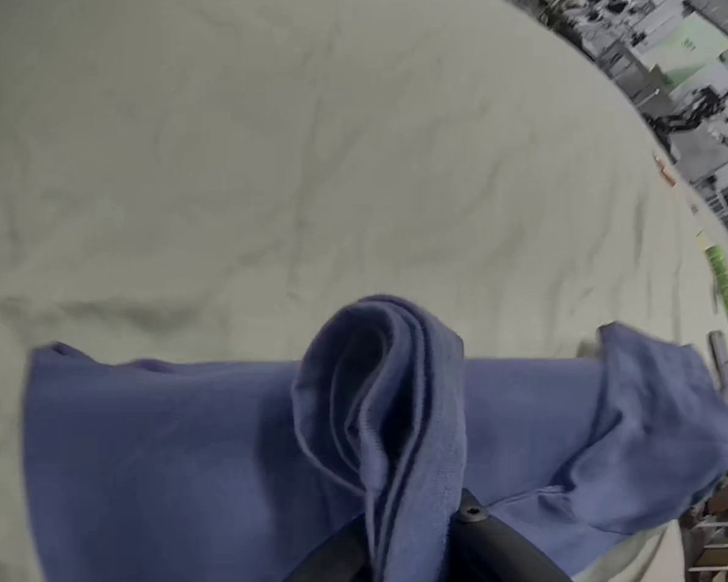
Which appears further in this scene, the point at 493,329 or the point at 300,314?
the point at 493,329

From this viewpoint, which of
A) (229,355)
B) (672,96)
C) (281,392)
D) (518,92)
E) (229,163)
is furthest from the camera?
(672,96)

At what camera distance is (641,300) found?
0.883 ft

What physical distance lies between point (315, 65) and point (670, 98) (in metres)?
5.619

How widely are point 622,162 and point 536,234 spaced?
364mm

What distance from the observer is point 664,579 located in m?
0.181

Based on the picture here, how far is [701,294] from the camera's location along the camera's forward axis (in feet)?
1.213

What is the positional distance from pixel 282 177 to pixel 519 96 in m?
0.327

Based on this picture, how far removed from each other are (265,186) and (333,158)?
4.6 centimetres

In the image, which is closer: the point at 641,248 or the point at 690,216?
the point at 641,248

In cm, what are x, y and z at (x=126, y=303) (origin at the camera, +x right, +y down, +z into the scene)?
(-9.7, 0.1, 12.2)

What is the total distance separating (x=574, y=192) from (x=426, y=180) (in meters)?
0.188

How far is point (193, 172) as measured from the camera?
0.158 meters

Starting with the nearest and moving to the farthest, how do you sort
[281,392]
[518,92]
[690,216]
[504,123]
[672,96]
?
[281,392] → [504,123] → [518,92] → [690,216] → [672,96]

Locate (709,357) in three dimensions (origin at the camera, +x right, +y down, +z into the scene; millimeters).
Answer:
(470, 75, 304)

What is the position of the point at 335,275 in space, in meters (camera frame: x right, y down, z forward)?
(-0.013, -0.007, 0.163)

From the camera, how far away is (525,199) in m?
0.250

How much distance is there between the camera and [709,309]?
0.367 meters

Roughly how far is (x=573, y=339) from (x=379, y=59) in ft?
0.908

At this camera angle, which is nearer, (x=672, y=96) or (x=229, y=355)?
(x=229, y=355)

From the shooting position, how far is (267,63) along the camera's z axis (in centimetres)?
21.0

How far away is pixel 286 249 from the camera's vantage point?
0.523 feet

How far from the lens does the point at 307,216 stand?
172 millimetres
